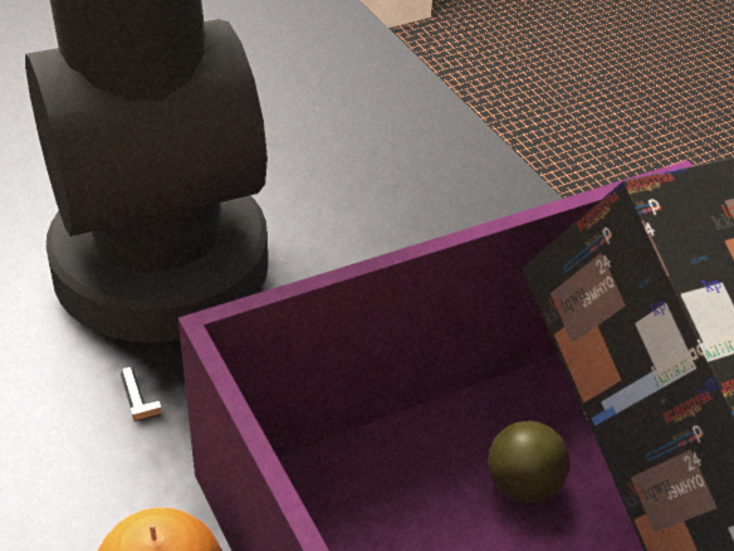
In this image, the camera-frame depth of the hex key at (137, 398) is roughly 67.3cm.
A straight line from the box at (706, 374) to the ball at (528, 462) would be 14.3cm long.
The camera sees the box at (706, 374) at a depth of 48.7cm.
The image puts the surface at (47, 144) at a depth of 67.0cm.
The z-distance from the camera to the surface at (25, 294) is 74.1cm.
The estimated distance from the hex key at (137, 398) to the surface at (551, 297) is 24.8cm.
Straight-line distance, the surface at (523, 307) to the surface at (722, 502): 19.9cm.
